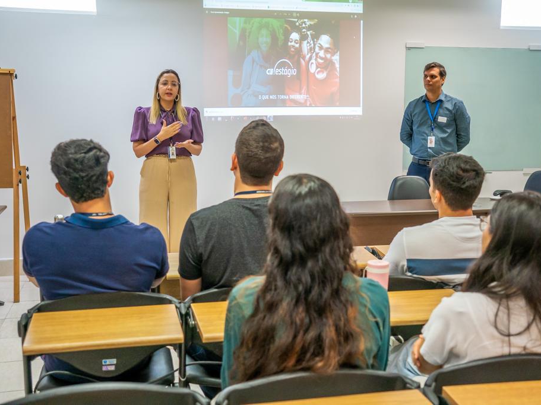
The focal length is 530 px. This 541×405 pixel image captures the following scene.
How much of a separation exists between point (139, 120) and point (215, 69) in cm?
111

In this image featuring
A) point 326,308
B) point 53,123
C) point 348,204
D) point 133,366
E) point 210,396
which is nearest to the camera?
point 326,308

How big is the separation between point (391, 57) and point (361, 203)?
6.67 feet

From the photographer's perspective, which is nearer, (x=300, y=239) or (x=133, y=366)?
(x=300, y=239)

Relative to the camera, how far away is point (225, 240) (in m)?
1.94

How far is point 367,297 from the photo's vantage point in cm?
129

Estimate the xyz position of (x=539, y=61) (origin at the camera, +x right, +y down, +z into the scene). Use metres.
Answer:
(2.88, -1.51, 5.62)

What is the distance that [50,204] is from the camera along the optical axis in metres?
4.90

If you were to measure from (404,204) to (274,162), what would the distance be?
79.0 inches

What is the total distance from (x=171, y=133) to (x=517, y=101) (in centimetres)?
377

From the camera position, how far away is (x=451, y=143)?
492 centimetres

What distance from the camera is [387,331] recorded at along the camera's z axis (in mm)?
1347

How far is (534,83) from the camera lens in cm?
563

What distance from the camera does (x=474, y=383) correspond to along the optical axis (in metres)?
1.29

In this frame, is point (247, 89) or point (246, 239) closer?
point (246, 239)

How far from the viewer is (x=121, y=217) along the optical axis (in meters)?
1.88

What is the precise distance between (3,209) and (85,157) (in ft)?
8.28

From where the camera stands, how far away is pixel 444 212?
2216 mm

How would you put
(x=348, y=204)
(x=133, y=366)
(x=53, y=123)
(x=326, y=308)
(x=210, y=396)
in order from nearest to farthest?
1. (x=326, y=308)
2. (x=133, y=366)
3. (x=210, y=396)
4. (x=348, y=204)
5. (x=53, y=123)

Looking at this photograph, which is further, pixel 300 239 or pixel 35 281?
pixel 35 281

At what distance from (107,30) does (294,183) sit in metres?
4.03

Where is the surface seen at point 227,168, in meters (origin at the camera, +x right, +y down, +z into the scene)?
(-0.42, -0.34, 5.18)

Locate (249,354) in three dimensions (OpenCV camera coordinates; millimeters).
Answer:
(-50, 356, 1241)
